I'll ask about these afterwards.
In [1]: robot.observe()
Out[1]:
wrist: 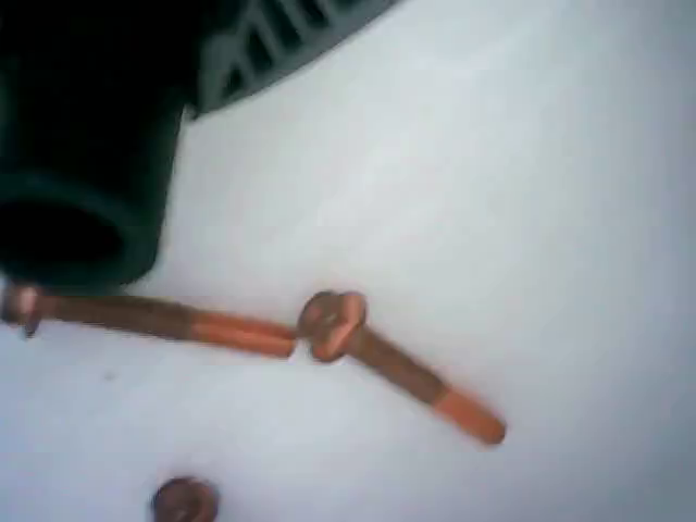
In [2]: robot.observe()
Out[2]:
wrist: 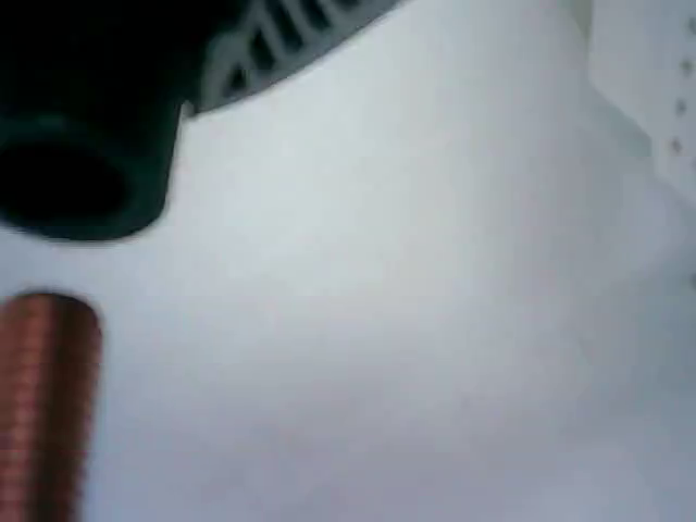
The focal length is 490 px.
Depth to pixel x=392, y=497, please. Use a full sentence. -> From the viewpoint of this photo, pixel x=392, y=497 is 9.3 in away.
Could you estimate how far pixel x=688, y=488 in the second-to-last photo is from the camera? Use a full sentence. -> Relative to the camera, pixel x=688, y=488 in the second-to-last photo sits at a depth of 8.3 in.
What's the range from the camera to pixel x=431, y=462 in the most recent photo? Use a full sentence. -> Pixel x=431, y=462 in the most recent photo is at a depth of 9.6 in.
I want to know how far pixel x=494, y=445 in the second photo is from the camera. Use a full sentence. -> The z-distance from the camera to pixel x=494, y=445 in the second photo is 9.7 in.
